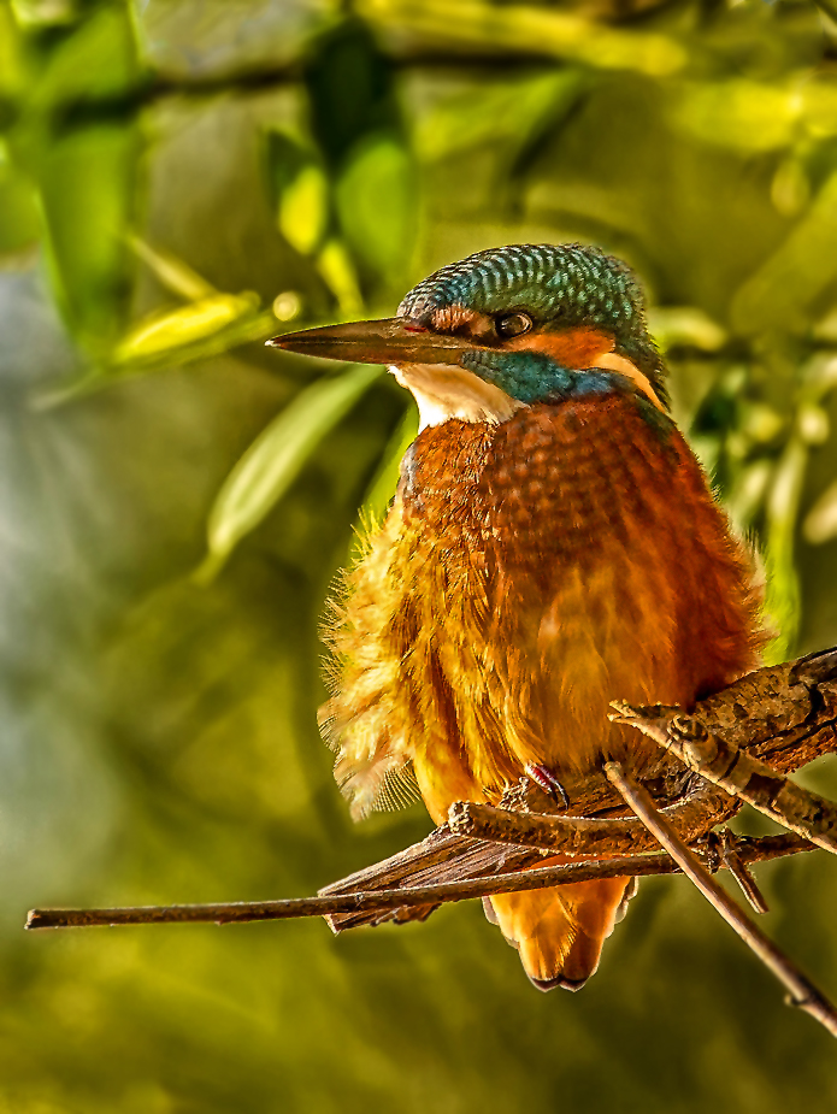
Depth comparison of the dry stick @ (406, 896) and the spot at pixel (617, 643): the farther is the spot at pixel (617, 643).
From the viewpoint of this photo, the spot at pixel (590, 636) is 19.2 in away.
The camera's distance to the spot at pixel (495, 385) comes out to 19.7 in.
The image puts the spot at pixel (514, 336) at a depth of 19.6 in.
